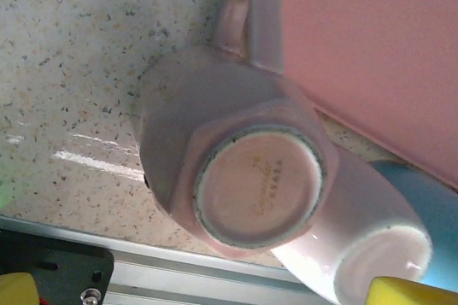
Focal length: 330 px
Treating the picture as a map oriented with south at the top, which is further south: the paler mug at [357, 239] or the pink mug at [237, 167]?

The pink mug.

If a divider is placed between the paler mug at [357, 239] and the pink mug at [237, 167], on which side of it in the image does the pink mug at [237, 167] end up, left or right?

Left.

With x increasing to the right across the image, is the x-coordinate of the pink mug at [237, 167] greater than that of the paler mug at [357, 239]?

No.

